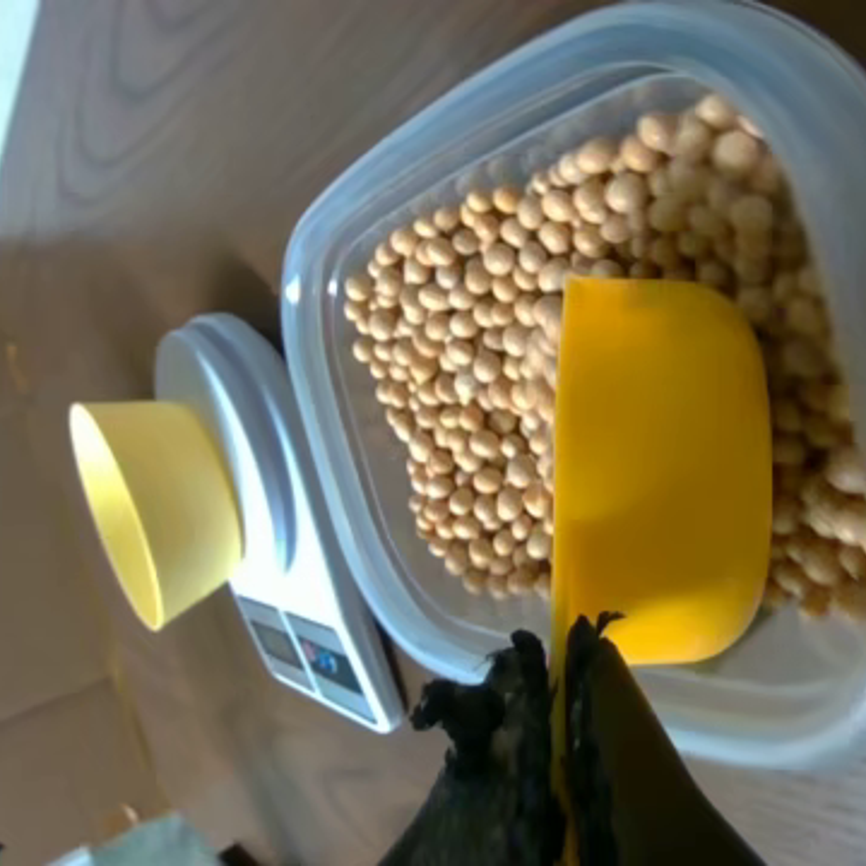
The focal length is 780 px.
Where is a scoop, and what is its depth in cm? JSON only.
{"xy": [662, 431], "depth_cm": 11.1}
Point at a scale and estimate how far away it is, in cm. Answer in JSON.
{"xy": [222, 376], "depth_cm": 35.7}
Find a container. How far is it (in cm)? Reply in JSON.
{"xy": [785, 706], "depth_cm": 11.6}
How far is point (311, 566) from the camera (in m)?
0.371
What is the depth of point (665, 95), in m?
0.122
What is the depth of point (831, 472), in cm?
12.3
